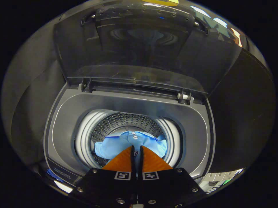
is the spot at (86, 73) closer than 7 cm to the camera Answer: No.
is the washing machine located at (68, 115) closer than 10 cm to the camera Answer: No.
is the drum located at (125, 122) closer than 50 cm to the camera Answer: Yes.
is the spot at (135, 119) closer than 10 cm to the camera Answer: No.
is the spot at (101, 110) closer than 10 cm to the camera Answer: No.
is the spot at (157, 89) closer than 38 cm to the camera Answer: Yes.
